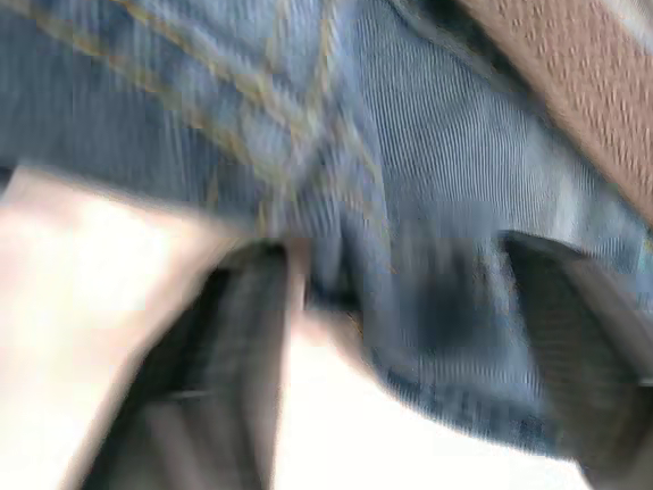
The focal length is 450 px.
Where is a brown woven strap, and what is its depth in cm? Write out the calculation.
Location: (621, 108)
Edges: (535, 90), (614, 17)
Apparent span = sqrt((614 - 535)^2 + (90 - 17)^2) = 108 px
True span ≈ 3.0 cm
Depth = focal length * true span / apparent span = 450 * 3.0 / 108 = 12.5 cm
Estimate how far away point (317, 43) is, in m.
0.09
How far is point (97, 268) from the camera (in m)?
0.09
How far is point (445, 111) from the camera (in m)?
0.11
